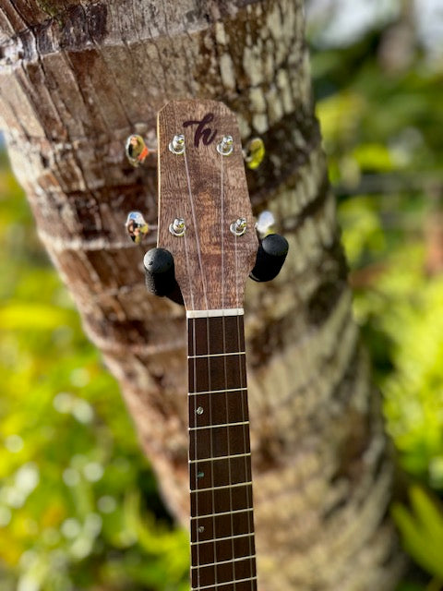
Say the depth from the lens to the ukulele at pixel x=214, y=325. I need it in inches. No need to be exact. about 21 inches
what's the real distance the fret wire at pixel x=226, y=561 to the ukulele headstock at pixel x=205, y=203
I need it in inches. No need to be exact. about 9 inches
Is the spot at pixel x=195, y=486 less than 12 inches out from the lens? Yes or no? no
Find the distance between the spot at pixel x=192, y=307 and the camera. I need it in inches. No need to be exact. about 21 inches
